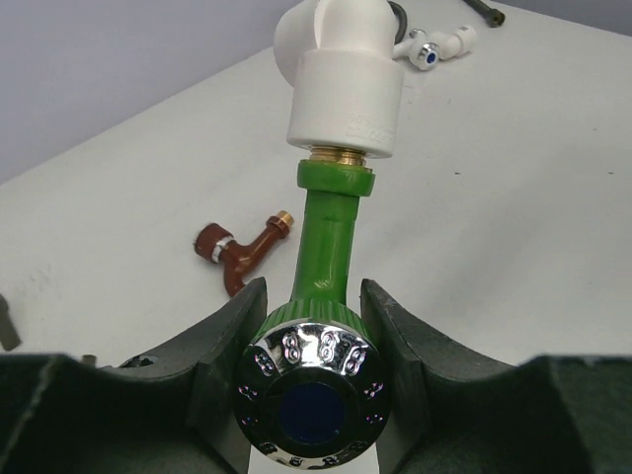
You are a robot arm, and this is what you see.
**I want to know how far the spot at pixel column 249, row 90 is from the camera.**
Looks like 61.3 cm.

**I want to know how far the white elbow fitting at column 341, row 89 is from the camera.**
Looks like 11.8 cm.

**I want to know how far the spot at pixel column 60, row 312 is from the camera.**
Looks like 40.0 cm.

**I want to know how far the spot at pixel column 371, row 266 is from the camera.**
Looks like 38.0 cm.

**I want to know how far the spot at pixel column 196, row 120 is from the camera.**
Looks like 58.1 cm.

